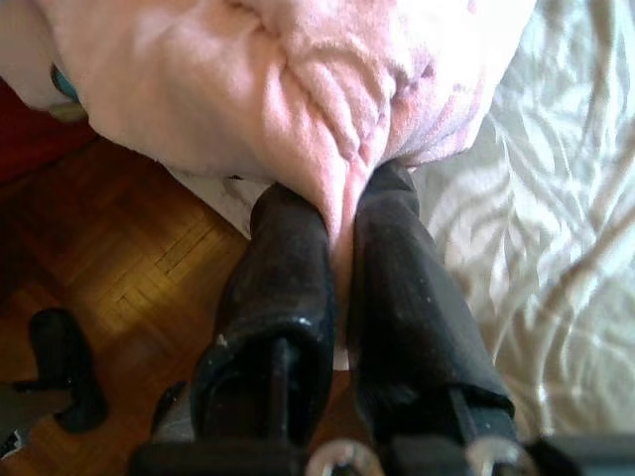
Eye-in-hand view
**Question:** For this image, determine the depth of the point at (481, 209). Report lengths in inches.
**Answer:** 11.3

**Question:** Estimate the distance from the camera to the point at (37, 378). Report lengths in inches.
**Answer:** 24.9

**Question:** Quick one: the point at (563, 49) or the point at (121, 97), which is farther out from the camera?
**Answer:** point at (563, 49)

**Question:** Estimate the distance from the camera to the point at (560, 18). Report lengths in inches.
**Answer:** 12.2

**Question:** depth check: the point at (98, 365) beyond the point at (249, 96)?
**Answer:** Yep

**Question:** what is distance between the point at (481, 209) and the point at (563, 49)
Report lengths in inches.
**Answer:** 5.9

**Question:** how far is it the point at (37, 378) to the point at (249, 96)
Report lengths in inches.
**Answer:** 29.6

